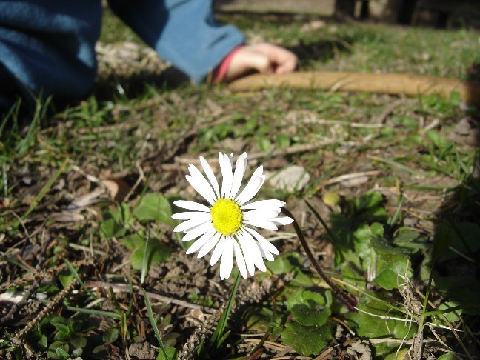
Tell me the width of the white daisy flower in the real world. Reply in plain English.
It's about 1.0 inches across.
